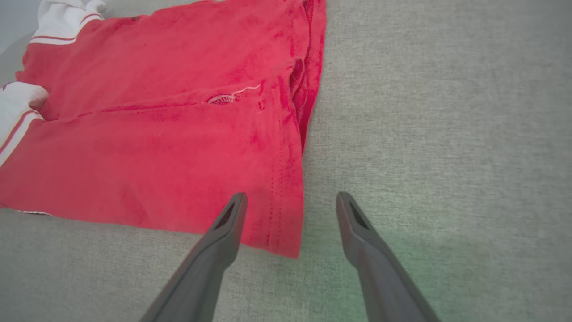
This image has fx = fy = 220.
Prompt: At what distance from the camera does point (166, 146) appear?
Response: 7 inches

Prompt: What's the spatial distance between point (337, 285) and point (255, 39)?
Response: 7 inches

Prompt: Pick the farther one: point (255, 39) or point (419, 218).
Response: Point (255, 39)

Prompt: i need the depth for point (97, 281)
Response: 7 inches

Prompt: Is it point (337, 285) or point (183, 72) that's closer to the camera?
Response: Point (337, 285)

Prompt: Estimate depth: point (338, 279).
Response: 5 inches

